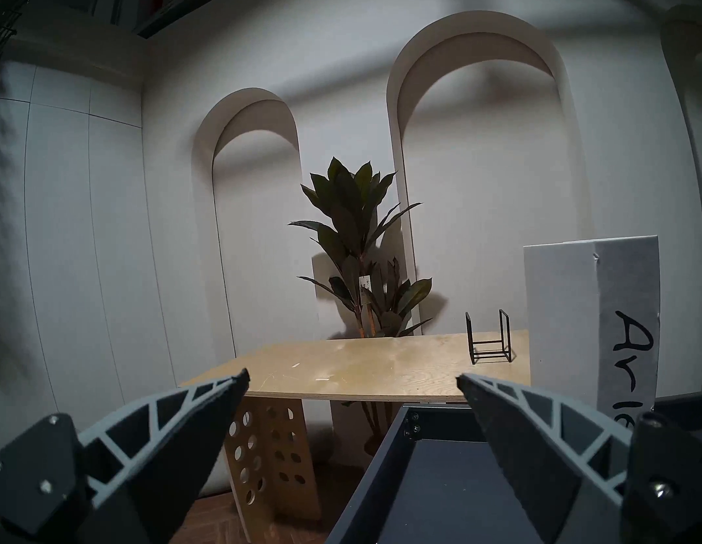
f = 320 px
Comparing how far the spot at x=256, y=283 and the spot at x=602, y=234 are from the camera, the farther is the spot at x=256, y=283.
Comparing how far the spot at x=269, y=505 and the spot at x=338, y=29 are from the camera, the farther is the spot at x=338, y=29.
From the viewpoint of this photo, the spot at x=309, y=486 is 1.3 m away.
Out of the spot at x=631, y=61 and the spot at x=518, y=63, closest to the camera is the spot at x=631, y=61.
